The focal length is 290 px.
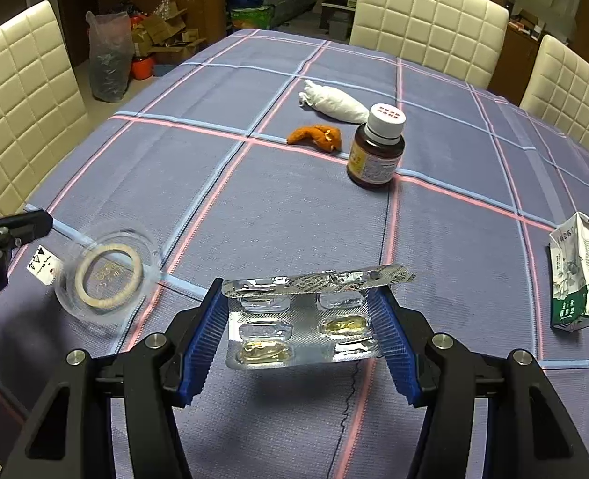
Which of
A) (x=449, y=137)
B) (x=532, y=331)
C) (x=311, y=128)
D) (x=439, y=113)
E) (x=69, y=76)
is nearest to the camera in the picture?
(x=532, y=331)

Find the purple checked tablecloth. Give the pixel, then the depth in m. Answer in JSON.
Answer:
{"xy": [300, 207], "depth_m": 0.234}

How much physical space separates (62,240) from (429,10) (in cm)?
83.0

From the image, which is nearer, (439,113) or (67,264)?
(67,264)

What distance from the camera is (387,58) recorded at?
1.508 ft

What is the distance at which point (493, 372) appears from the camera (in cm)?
6.3

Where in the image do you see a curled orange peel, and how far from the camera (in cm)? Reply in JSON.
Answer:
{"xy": [316, 137], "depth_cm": 26.5}

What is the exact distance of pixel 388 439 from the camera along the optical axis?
13.8 cm

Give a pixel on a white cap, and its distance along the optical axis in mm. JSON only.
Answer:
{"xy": [386, 121], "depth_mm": 198}

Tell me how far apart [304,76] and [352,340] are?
379mm

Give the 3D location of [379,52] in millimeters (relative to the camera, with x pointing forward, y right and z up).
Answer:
(472, 170, 371)

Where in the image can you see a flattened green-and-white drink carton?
[576, 275]

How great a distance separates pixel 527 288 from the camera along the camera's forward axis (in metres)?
0.200

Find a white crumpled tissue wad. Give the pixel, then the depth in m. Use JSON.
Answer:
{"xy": [335, 101], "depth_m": 0.291}

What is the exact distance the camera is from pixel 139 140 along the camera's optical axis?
271 mm

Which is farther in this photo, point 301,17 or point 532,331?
point 301,17

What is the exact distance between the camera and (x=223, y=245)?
0.684 ft

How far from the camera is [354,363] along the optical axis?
0.547 ft

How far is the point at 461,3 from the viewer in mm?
435

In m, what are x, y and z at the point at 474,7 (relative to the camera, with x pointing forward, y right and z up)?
(0.427, 0.444, 0.556)

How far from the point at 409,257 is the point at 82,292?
0.255 meters

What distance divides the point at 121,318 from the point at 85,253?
0.071m
